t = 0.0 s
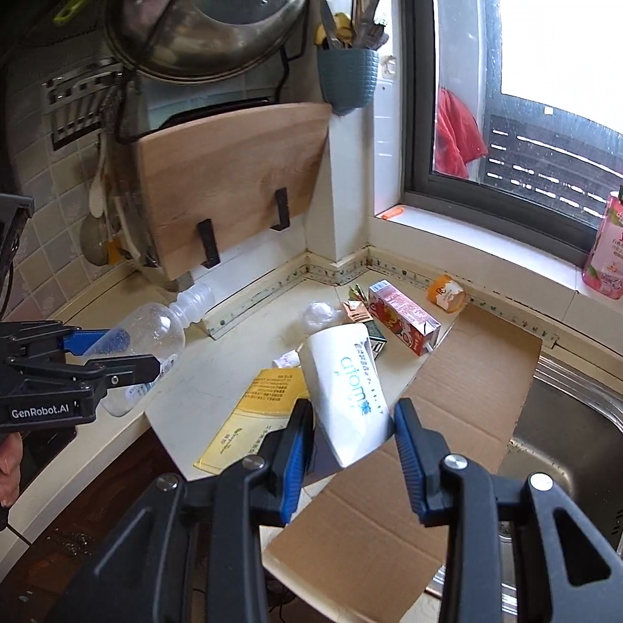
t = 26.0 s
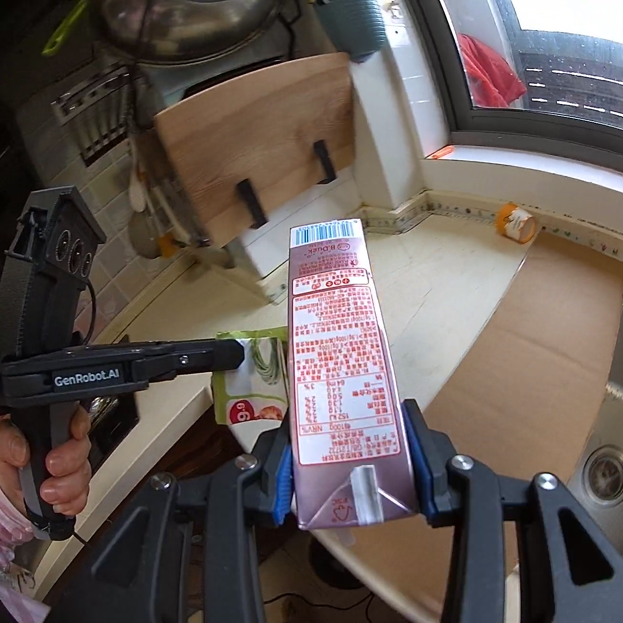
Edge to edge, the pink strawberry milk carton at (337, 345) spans 1.5 in.
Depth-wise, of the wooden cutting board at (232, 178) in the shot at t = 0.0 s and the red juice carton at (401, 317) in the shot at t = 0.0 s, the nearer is the wooden cutting board.
